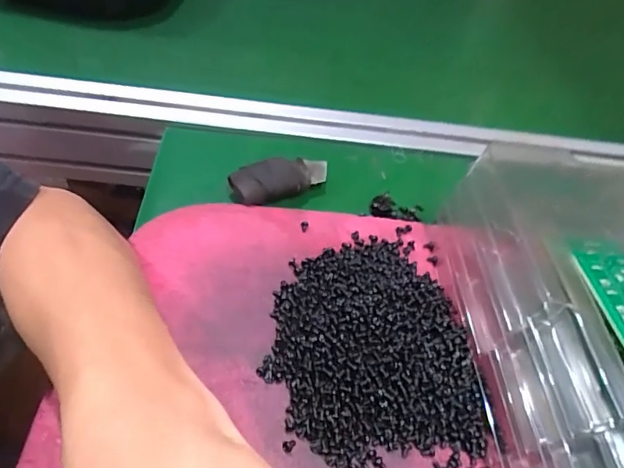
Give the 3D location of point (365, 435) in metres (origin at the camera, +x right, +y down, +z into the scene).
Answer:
(0.026, 0.099, 0.235)

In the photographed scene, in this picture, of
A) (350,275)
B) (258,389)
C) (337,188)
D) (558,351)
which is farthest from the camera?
(337,188)

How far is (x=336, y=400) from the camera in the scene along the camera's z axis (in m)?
0.238

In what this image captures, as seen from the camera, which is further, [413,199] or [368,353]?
[413,199]

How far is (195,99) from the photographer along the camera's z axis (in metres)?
0.404

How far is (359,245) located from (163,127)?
19.4 cm

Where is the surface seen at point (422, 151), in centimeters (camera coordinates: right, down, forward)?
(9.1, -6.8, 40.3)

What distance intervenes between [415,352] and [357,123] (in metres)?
0.229

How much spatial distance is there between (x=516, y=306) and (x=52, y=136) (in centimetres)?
37.7

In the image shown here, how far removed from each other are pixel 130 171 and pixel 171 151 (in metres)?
0.050

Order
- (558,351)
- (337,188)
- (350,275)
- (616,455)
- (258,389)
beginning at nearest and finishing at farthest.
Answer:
1. (616,455)
2. (558,351)
3. (258,389)
4. (350,275)
5. (337,188)

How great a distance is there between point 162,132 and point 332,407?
0.866ft

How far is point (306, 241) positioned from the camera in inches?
12.17

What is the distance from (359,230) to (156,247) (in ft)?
0.433

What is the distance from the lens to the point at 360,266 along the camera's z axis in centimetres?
29.3

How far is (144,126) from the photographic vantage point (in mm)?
384

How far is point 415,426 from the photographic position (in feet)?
0.790

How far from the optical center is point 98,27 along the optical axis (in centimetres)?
46.3

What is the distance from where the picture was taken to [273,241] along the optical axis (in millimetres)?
306

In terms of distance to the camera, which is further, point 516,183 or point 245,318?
point 516,183

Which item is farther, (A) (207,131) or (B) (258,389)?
(A) (207,131)

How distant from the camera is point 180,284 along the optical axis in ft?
0.899

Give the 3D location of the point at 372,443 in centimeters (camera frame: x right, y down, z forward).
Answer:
(2.9, 10.2, 23.4)
